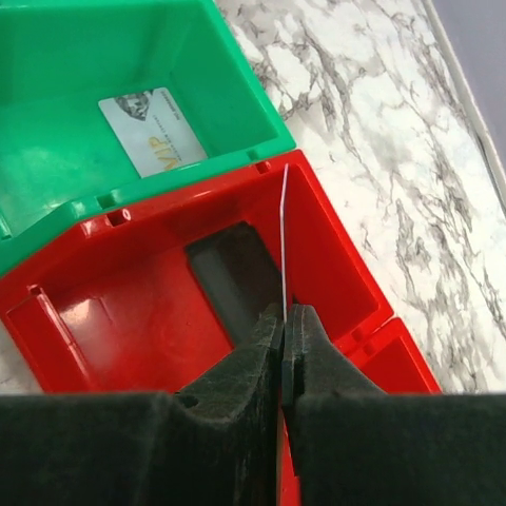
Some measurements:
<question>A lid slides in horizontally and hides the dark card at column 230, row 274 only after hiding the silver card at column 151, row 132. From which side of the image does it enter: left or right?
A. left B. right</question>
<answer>A</answer>
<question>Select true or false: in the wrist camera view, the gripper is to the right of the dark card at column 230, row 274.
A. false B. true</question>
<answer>B</answer>
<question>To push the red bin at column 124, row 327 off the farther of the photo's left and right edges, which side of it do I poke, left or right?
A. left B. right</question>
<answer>A</answer>
